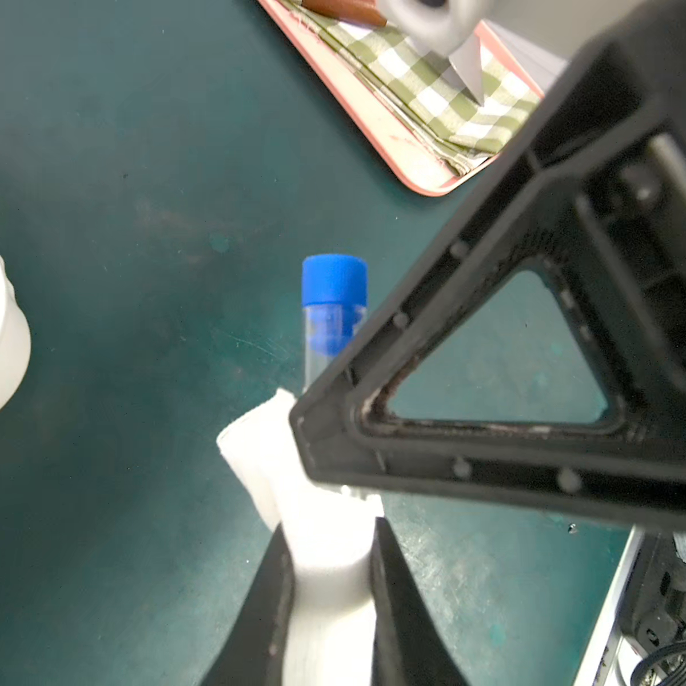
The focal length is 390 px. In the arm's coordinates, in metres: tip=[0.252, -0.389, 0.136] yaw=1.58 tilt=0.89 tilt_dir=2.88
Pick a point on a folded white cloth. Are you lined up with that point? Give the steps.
Folded white cloth: pixel (320, 552)
Where the gripper would land if it went straight down: (329, 548)
Gap right in the image ~ -0.005 m
Gap up in the image ~ 0.001 m
Image right, in the arm's axes = (cos(yaw), sin(yaw)) = (cos(1.58), sin(1.58)) = (-0.009, 1.000)
Image up, in the arm's axes = (-sin(yaw), cos(yaw)) = (-1.000, -0.009)
Move = gap right * image right + gap up * image up = -0.005 * (-0.009, 1.000) + 0.001 * (-1.000, -0.009) = (-0.001, -0.005) m
Target = tip + move = (0.252, -0.389) + (-0.001, -0.005) = (0.251, -0.394) m
Distance to move = sqrt((-0.001)**2 + (-0.005)**2) = 0.005 m
Lined up (within 0.02 m)? 0.005 < 0.02, so yes
